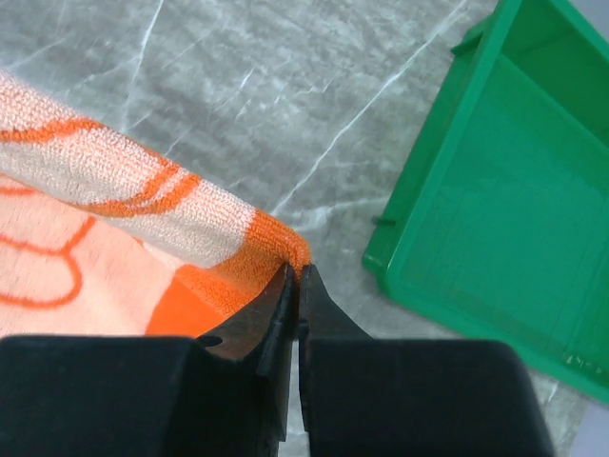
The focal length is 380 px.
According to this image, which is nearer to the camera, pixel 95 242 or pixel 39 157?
pixel 39 157

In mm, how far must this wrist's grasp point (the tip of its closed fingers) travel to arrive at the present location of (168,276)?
123

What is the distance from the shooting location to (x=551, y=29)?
0.280 metres

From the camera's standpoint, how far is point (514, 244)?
34.1 cm

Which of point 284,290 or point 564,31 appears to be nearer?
point 284,290

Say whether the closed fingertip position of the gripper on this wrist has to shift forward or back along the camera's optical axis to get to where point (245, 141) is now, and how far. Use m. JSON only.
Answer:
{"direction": "forward", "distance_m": 0.106}

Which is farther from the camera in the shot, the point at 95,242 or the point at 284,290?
the point at 95,242

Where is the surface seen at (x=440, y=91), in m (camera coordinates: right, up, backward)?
(0.104, 0.109, -0.302)

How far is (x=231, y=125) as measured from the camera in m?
0.251

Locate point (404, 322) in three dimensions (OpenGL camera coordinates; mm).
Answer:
(76, -79, -308)

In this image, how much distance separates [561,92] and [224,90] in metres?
0.297

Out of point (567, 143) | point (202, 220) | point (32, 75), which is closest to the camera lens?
point (202, 220)

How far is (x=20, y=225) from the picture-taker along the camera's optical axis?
0.207 m

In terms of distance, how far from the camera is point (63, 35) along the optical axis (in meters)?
0.216

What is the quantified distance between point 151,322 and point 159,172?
5.58 inches

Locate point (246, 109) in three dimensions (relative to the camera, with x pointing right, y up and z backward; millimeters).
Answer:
(-44, 80, -254)

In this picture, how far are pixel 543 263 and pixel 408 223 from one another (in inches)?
8.22

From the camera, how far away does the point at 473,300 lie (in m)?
0.327

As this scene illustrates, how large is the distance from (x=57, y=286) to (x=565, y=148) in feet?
1.414

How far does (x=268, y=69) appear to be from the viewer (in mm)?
257

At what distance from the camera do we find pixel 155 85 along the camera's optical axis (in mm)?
234

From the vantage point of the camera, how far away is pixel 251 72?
0.254m

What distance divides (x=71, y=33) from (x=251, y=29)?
0.353ft

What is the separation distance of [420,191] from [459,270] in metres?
0.122

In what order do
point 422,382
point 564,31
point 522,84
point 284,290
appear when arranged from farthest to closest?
1. point 522,84
2. point 564,31
3. point 284,290
4. point 422,382

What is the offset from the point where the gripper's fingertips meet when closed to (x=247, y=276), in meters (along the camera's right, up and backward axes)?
(-0.020, -0.002, -0.001)

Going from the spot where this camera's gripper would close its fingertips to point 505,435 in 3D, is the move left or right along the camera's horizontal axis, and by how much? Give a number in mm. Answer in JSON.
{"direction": "right", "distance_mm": 20}
